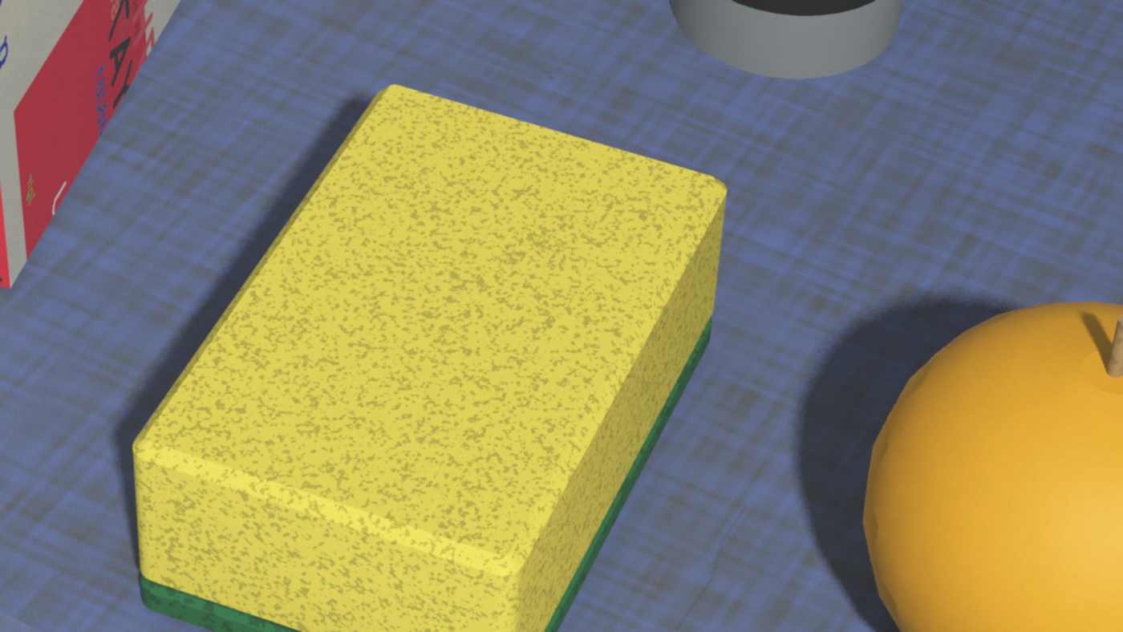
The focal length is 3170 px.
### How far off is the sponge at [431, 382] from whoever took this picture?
About 47.9 cm from the camera.

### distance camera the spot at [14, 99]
About 52.3 cm.

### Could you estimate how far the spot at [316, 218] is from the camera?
Maybe 50.4 cm.

